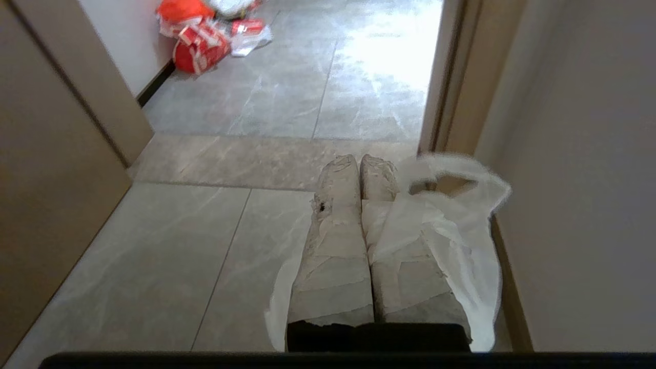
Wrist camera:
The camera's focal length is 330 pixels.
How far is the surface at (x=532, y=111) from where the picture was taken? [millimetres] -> Close to 647 millimetres.
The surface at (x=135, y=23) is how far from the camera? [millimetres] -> Maybe 1354 millimetres.
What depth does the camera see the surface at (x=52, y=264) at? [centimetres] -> The camera is 81.6 centimetres from the surface at (x=52, y=264).
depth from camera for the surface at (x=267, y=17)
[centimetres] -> It's about 199.6 centimetres away.
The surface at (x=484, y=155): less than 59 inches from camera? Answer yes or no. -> Yes
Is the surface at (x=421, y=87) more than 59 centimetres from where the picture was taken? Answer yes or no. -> Yes
